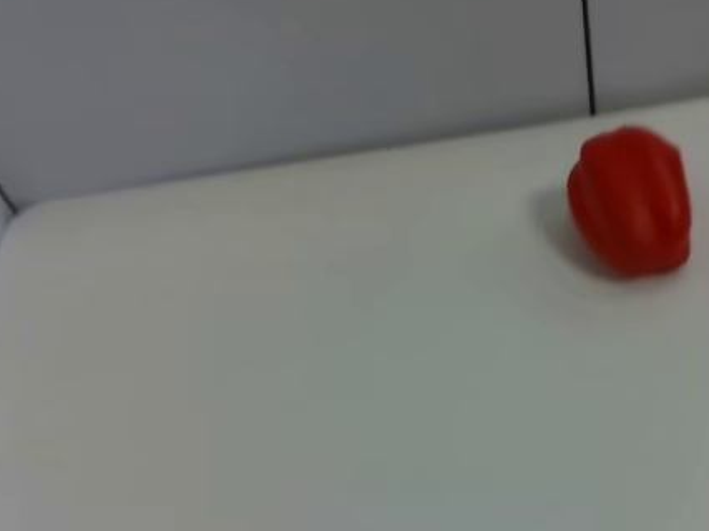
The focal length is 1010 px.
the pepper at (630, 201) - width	6 centimeters.
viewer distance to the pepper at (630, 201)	54 centimeters.
